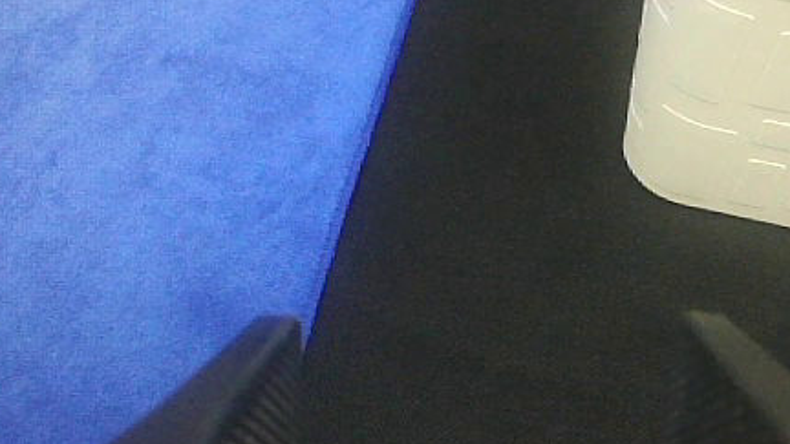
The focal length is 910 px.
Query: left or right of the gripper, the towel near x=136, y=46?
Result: Left.
